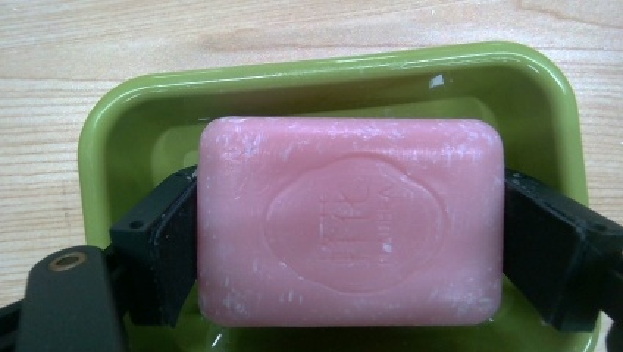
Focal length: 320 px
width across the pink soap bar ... 46 mm.
